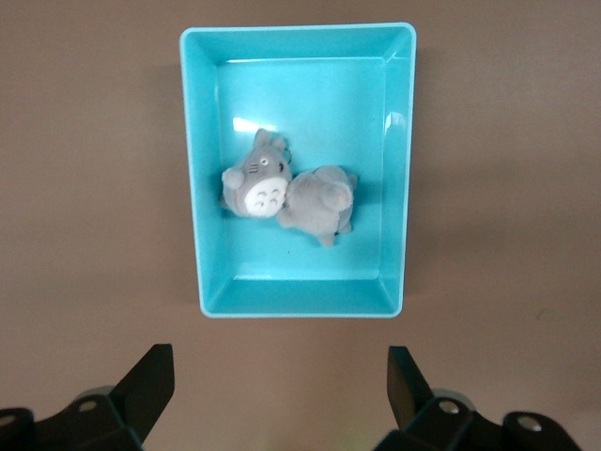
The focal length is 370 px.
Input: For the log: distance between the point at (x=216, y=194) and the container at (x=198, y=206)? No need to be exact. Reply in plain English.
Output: It comes to 6 centimetres.
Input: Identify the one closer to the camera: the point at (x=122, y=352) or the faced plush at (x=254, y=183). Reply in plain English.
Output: The faced plush at (x=254, y=183) is the nearer one.
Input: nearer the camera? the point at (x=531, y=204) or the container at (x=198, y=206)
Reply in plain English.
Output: The container at (x=198, y=206) sits closer.
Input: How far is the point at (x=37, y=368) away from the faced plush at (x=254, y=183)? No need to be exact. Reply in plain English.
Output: roughly 48 centimetres
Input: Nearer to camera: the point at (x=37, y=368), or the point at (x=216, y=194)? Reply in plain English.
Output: Looks like the point at (x=216, y=194).
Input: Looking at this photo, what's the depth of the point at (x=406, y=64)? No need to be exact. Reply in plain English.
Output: The depth is 39 centimetres.
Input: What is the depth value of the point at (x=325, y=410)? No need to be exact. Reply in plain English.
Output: Looks like 58 centimetres.
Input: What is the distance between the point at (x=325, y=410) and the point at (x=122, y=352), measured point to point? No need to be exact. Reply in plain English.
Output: approx 33 centimetres
